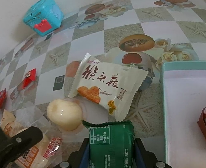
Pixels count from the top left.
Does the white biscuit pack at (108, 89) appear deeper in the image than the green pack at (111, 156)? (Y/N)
Y
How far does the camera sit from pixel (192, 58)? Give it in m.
0.138 meters
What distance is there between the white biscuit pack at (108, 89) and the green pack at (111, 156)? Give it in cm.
7.1 centimeters
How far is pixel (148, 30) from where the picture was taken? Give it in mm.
186 millimeters
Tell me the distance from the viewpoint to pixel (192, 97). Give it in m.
0.115 meters
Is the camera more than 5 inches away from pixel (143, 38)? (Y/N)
Y
